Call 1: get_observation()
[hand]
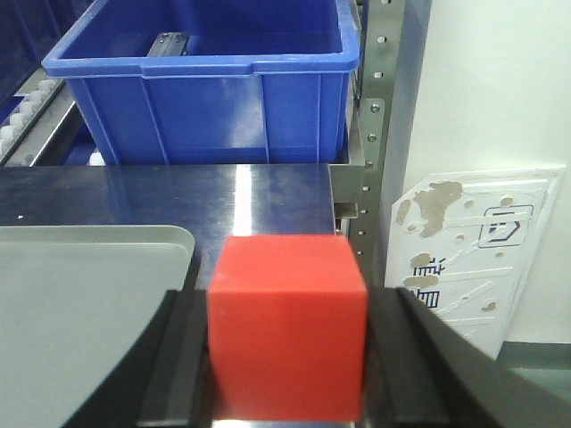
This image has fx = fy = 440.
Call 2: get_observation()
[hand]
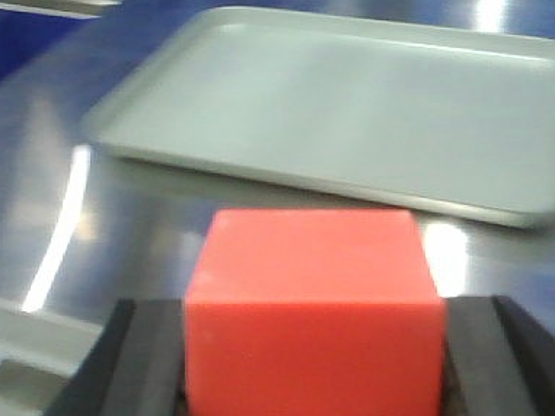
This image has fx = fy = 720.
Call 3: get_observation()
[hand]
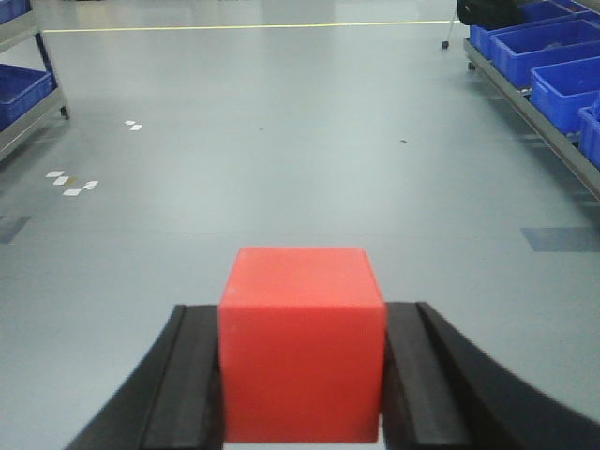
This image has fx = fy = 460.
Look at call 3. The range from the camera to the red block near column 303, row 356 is 9.9 cm.
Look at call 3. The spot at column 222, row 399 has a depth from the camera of 10.2 cm.
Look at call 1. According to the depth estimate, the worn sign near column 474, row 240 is 89.1 cm from the camera.
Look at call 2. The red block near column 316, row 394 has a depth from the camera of 9.8 cm.
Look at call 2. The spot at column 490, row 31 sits 68.5 cm from the camera.
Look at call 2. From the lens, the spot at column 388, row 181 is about 50.9 cm away.
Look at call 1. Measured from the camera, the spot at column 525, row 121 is 77.1 cm away.
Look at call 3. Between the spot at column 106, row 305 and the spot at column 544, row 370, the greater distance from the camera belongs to the spot at column 106, row 305.
